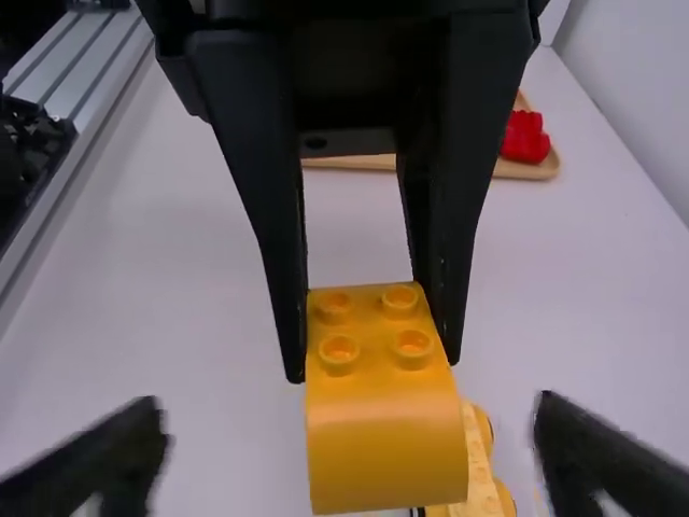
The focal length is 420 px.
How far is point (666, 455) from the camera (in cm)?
30.8
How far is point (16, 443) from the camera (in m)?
0.276
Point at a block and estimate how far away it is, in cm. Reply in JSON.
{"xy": [387, 432], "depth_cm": 8.3}
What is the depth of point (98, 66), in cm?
51.5
